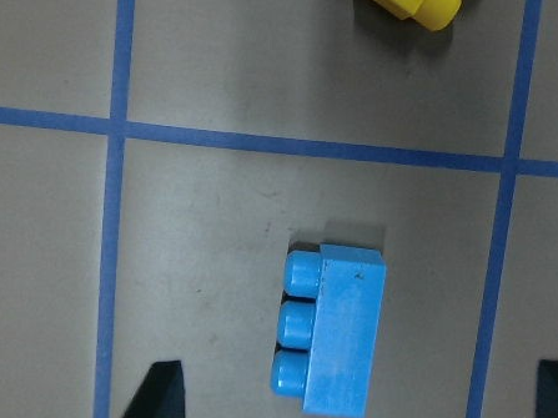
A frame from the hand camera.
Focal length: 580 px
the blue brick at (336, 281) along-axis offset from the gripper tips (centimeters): 17.0
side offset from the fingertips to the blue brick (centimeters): left 0.4
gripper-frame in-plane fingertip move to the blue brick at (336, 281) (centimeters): left 0.4, then down 3.1
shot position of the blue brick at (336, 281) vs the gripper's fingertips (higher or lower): higher
